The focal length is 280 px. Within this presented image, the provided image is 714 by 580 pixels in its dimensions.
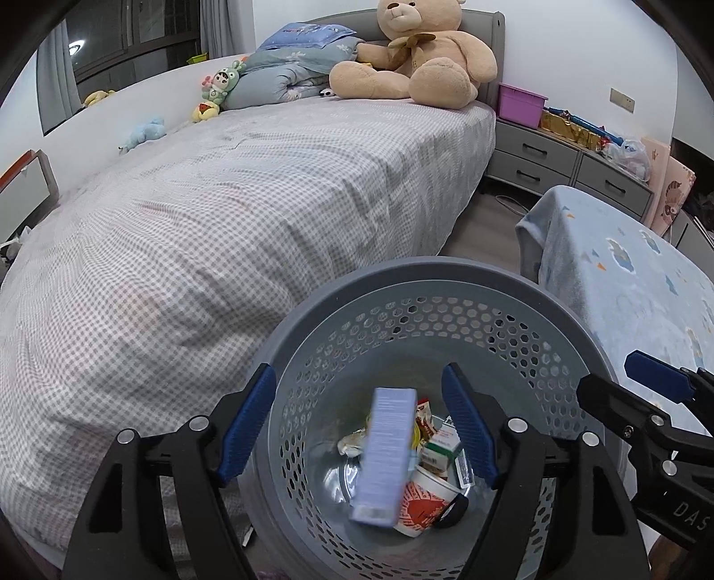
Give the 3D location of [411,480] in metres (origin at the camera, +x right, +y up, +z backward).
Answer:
(0.061, -0.201, -0.263)

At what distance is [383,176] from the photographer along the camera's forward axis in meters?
0.342

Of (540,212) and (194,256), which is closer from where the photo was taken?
(194,256)

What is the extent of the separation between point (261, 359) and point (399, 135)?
40.5 cm

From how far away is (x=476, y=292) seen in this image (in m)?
0.223

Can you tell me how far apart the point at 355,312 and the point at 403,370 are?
4.56 inches

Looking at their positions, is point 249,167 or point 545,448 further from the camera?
point 249,167

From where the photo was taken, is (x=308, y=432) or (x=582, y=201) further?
(x=582, y=201)

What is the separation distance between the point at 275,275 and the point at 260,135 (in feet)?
1.039

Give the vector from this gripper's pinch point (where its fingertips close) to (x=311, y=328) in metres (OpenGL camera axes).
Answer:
(-0.033, 0.018, -0.061)

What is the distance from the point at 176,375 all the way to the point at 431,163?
1.734 ft

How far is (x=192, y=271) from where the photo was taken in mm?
182

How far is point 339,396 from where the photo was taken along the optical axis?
262 millimetres

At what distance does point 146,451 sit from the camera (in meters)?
0.059

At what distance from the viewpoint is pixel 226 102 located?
103.4 centimetres

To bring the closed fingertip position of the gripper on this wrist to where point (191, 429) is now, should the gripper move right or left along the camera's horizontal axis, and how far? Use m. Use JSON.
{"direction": "left", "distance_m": 0.052}

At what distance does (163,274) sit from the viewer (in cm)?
17.1

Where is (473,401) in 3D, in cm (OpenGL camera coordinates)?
(4.0, -3.4, -8.5)

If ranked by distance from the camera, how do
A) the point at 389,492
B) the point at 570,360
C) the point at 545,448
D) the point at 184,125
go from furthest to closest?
the point at 184,125 > the point at 389,492 > the point at 570,360 > the point at 545,448

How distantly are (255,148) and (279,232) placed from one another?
8.44 inches

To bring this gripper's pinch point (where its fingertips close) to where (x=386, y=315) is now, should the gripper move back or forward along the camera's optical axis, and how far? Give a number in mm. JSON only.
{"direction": "forward", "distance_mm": 112}

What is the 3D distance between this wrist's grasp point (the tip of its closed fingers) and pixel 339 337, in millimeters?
94

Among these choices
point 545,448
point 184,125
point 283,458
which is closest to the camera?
point 545,448

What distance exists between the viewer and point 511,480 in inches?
1.98

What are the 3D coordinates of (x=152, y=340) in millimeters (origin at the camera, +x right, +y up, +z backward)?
(-146, -25, -154)

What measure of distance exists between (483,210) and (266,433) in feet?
4.381

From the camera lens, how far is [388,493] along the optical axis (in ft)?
0.722
